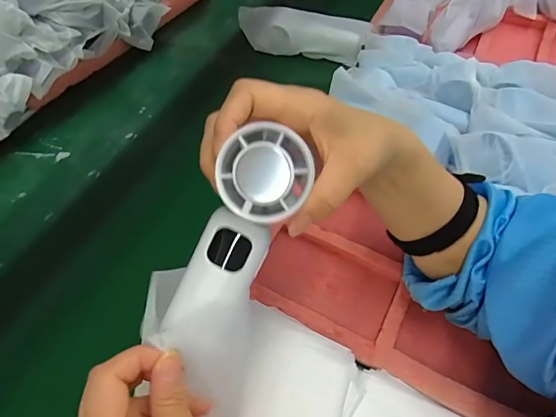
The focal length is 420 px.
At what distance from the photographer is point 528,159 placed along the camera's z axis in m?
0.485

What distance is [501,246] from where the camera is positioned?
0.350 meters

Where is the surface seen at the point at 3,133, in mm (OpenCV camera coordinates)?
(-382, -104, 565)

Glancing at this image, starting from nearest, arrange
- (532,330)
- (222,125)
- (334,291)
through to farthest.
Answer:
1. (222,125)
2. (532,330)
3. (334,291)

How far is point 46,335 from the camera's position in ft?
1.637

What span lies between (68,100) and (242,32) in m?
0.300

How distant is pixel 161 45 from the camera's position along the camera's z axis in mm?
735

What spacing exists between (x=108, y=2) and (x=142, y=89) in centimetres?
14.6

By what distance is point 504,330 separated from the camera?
0.335m

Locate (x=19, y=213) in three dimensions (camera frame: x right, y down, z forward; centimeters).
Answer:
(-33.0, 0.6, 51.8)

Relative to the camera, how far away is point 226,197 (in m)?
0.231

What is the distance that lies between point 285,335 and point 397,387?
113 millimetres

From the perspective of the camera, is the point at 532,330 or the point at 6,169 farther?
the point at 6,169

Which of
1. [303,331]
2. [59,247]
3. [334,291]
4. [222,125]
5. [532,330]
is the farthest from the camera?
[59,247]

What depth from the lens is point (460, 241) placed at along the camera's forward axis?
369 millimetres

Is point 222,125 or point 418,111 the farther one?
point 418,111

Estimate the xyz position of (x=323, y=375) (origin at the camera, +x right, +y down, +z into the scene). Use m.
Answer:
(0.038, 0.144, 0.367)

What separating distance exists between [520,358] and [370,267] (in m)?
0.162

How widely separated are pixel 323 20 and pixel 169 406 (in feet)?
2.097

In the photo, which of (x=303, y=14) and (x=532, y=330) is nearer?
(x=532, y=330)

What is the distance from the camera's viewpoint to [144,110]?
63.3cm

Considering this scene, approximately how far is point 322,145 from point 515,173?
1.035 feet

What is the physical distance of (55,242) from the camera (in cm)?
51.9
